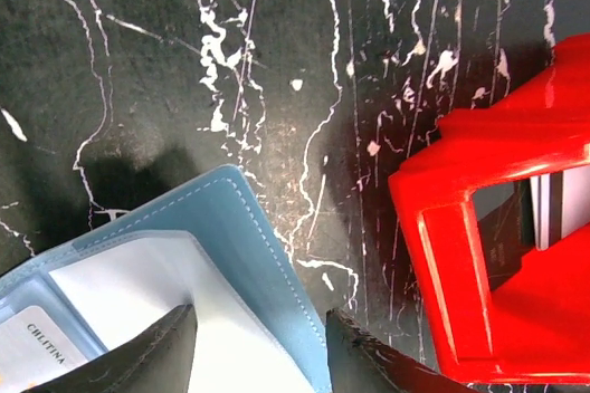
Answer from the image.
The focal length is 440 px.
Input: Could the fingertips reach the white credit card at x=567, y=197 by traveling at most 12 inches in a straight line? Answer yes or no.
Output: yes
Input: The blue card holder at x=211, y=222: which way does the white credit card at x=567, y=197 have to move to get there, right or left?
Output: left
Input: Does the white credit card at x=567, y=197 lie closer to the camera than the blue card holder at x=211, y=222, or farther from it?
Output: farther
